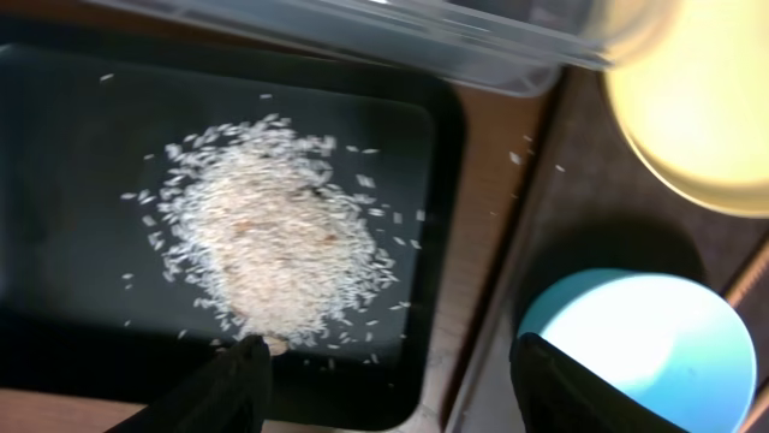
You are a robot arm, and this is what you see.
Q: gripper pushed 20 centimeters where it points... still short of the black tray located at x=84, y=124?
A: no
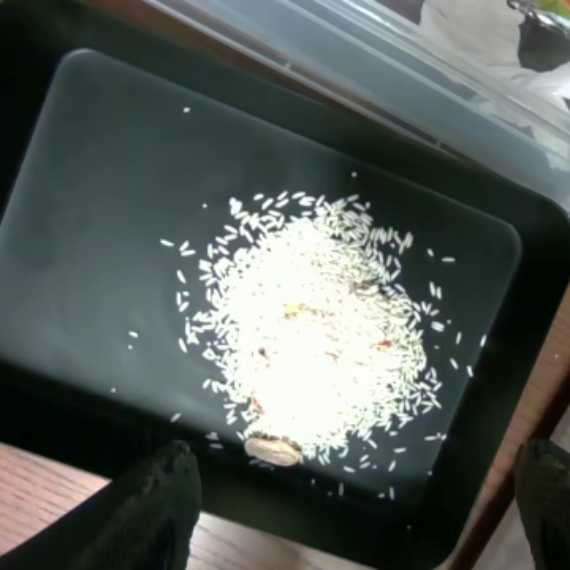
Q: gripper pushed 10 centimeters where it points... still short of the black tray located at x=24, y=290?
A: yes
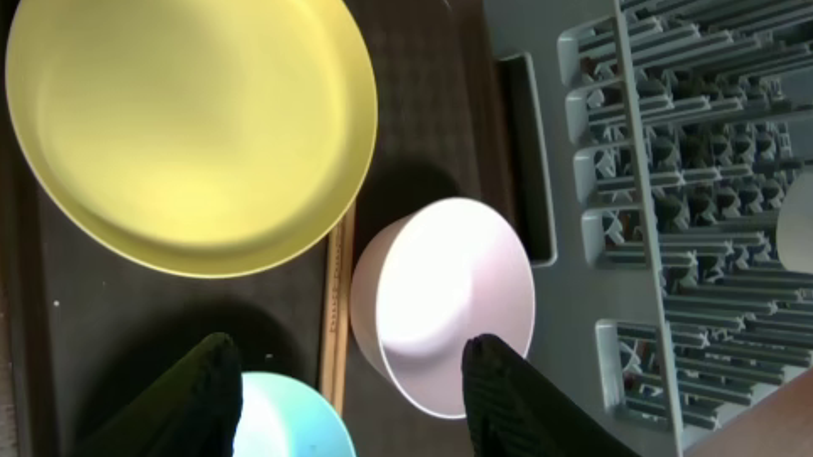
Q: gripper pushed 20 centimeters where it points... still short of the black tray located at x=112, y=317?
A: no
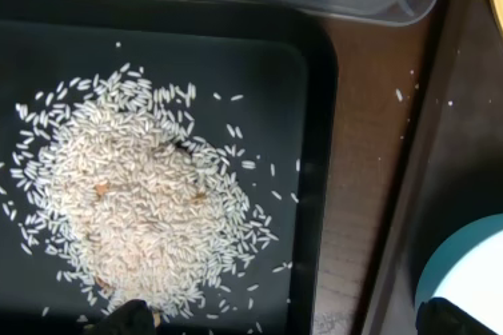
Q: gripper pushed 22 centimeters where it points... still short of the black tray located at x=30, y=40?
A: no
